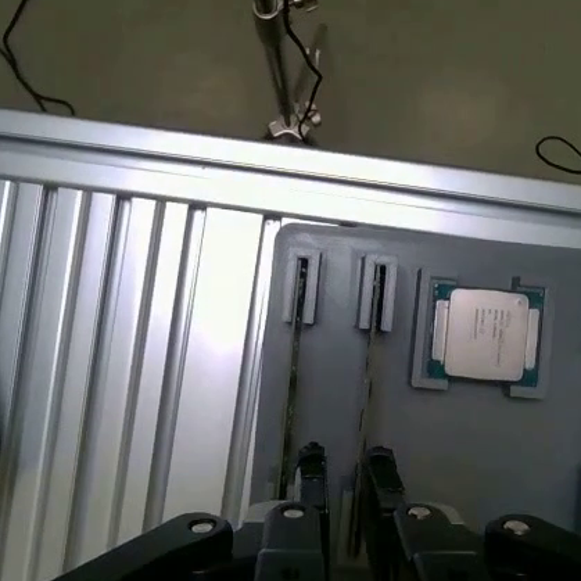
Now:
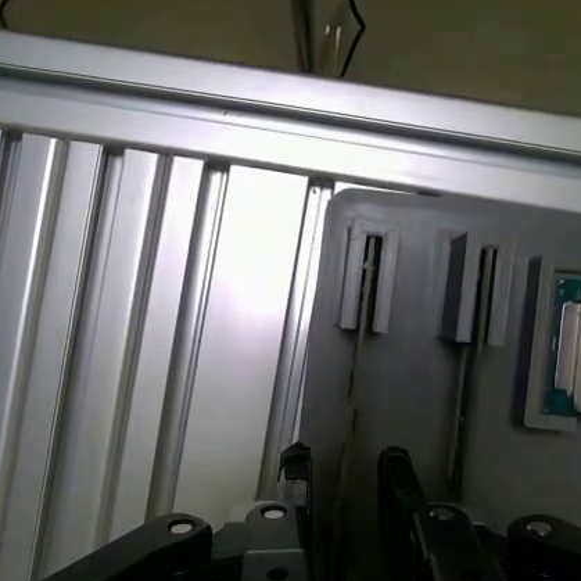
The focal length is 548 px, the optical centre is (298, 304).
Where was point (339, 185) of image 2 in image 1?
[284, 219]
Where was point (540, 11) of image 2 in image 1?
[503, 29]
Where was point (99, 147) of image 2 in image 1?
[113, 196]
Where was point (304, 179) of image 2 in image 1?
[260, 216]
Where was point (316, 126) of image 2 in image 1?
[267, 178]
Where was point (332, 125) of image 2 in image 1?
[280, 176]
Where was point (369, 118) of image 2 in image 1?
[304, 172]
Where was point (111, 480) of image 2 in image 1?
[127, 434]
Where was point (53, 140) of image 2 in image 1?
[80, 192]
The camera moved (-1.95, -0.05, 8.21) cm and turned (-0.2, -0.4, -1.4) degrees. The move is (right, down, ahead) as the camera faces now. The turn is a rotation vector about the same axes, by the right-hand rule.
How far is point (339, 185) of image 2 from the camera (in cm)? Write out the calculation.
In image 1: (284, 219)
Lens distortion: small
Without the rotation = (284, 219) rotated by (0.2, 0.4, 1.4) degrees = (290, 217)
Disparity in x = 290 - 339 = -49 px
Pixels from centre = 290 - 298 = -8 px
Depth = (focal length * move right - pixels from centre * move ahead) / disparity = (548 * (-1.95) - (-8) * 8.21) / (-49) = (-1068.6 - (-65.68)) / (-49) = -1002.92 / (-49) = 20.5 cm
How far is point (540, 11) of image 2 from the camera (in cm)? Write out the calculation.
In image 1: (503, 29)
Lens distortion: small
Without the rotation = (503, 29) rotated by (0.2, 0.4, 1.4) degrees = (514, 31)
Disparity in x = 514 - 540 = -26 px
Pixels from centre = 514 - 298 = 216 px
Depth = (focal length * move right - pixels from centre * move ahead) / disparity = (548 * (-1.95) - 216 * 8.21) / (-26) = (-1068.6 - 1773.36) / (-26) = -2841.96 / (-26) = 109.3 cm
